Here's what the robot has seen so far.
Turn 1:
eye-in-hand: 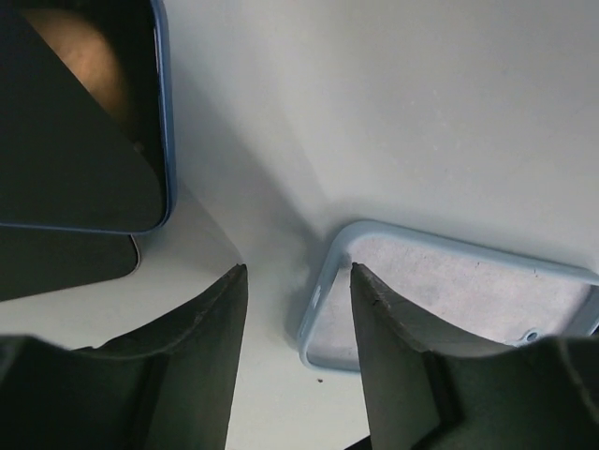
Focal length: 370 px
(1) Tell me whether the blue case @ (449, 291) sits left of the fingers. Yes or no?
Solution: no
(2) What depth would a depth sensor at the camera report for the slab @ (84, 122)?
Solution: Its depth is about 98 millimetres.
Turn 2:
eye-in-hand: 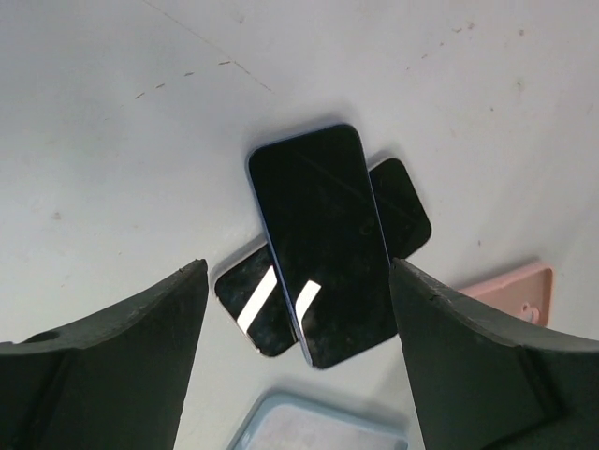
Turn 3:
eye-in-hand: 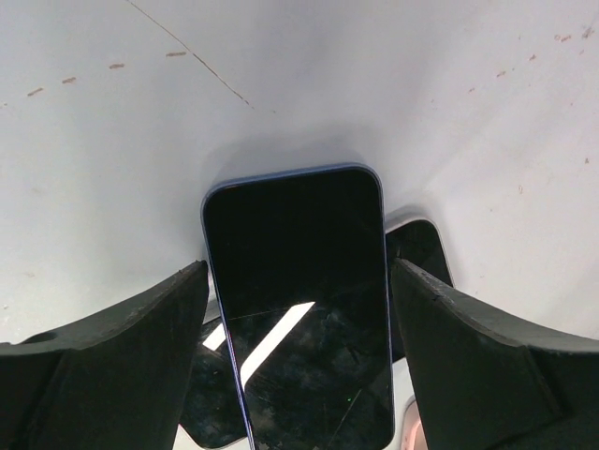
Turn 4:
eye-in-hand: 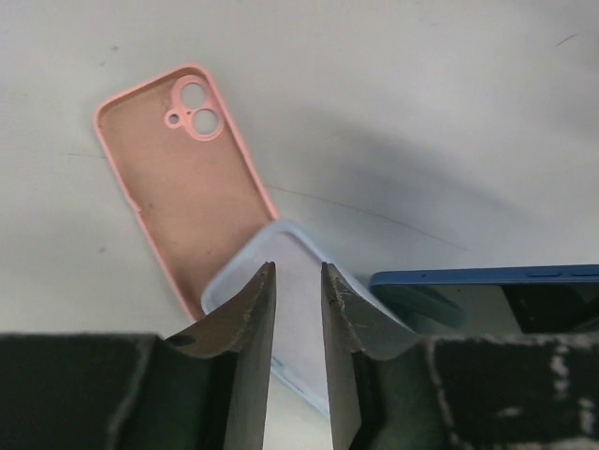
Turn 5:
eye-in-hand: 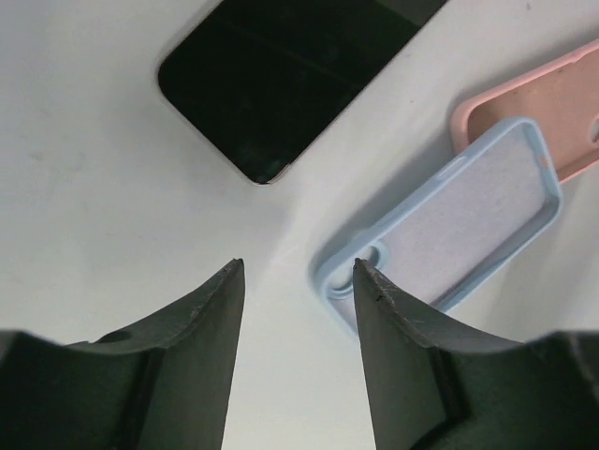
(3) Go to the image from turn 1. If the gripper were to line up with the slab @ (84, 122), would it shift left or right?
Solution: The slab @ (84, 122)? left.
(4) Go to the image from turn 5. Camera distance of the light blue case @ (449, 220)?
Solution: Around 226 millimetres.
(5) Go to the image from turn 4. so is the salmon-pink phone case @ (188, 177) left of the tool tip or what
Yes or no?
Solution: yes
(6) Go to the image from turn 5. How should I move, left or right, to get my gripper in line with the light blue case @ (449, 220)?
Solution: The answer is right.
